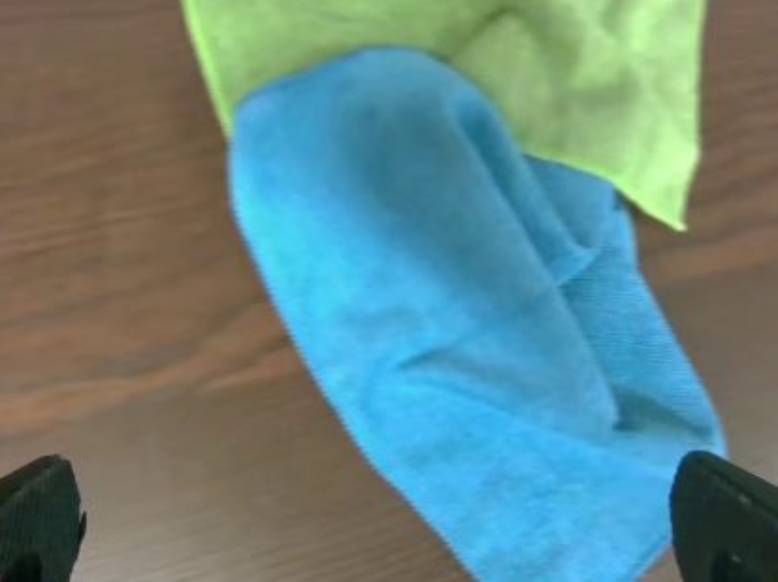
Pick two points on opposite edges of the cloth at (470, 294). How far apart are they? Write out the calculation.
True span ≈ 28.0 cm
Edges: (341, 61), (630, 581)
Apparent span = √((630 - 341)² + (581 - 61)²) = 595 px
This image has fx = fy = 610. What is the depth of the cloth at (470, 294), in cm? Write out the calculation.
Distance = focal length × true span / apparent span = 610 × 28.0 / 595 = 28.7 cm
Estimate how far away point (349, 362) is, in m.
0.283
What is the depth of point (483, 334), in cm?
28.0
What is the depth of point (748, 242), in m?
0.330
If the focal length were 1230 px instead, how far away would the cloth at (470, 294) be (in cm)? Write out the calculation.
Distance = focal length × true span / apparent span = 1230 × 28.0 / 595 = 57.9 cm
